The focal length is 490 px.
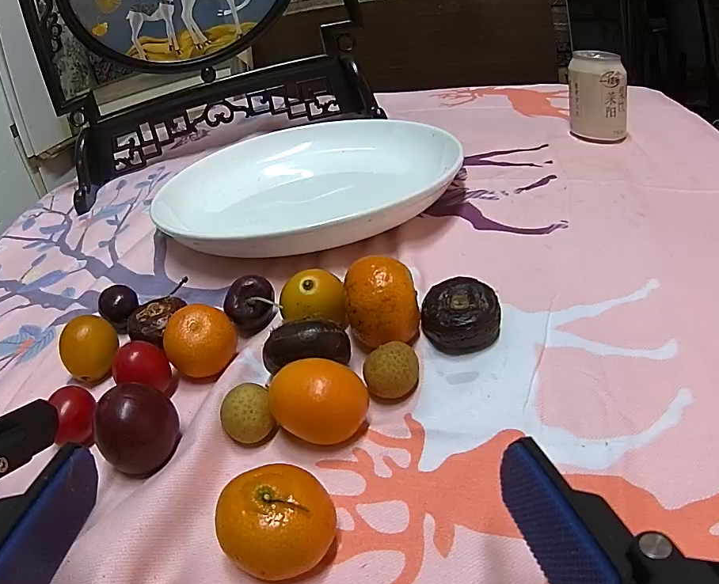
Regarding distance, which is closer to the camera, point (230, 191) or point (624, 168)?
point (624, 168)

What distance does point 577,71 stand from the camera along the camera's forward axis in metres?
0.424

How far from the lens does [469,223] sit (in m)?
0.338

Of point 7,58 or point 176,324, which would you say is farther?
point 7,58

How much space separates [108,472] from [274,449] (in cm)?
8.1

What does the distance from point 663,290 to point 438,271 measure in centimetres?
14.0

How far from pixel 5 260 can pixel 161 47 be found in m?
0.316

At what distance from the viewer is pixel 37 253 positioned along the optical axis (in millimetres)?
437

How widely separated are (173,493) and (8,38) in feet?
5.149

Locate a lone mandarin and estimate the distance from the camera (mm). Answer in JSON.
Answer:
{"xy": [276, 521], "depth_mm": 135}

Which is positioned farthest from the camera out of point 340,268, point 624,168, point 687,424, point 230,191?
point 230,191

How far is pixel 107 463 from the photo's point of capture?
198 mm

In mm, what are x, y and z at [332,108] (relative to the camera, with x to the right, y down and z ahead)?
(-32, -241, 610)

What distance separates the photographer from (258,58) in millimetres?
1239

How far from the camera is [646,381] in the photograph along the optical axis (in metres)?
0.194

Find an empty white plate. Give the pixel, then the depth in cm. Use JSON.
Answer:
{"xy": [308, 242], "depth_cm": 29.0}

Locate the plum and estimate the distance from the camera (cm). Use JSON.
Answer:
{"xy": [138, 428], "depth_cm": 18.1}

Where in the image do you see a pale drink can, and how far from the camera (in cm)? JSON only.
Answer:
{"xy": [599, 96], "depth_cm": 41.9}

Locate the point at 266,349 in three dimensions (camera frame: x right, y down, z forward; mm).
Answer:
(-42, 26, 219)

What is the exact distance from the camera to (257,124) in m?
0.601

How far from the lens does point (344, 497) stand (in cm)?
17.4
